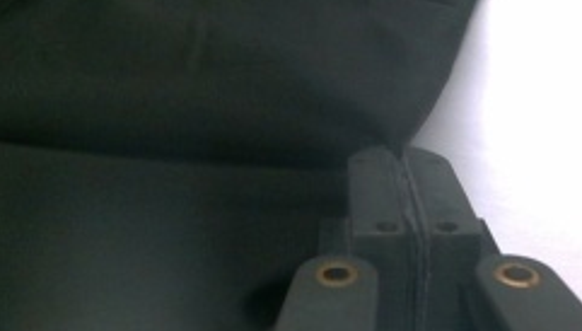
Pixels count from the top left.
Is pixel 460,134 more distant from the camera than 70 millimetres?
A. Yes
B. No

A

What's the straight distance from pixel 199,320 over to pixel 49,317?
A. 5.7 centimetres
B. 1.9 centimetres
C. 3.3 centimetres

C

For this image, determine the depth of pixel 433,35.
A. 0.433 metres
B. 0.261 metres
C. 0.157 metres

C

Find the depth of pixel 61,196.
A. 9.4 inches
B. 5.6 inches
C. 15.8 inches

B

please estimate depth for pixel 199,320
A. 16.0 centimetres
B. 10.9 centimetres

B

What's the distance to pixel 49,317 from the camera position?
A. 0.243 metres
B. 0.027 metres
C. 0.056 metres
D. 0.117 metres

D

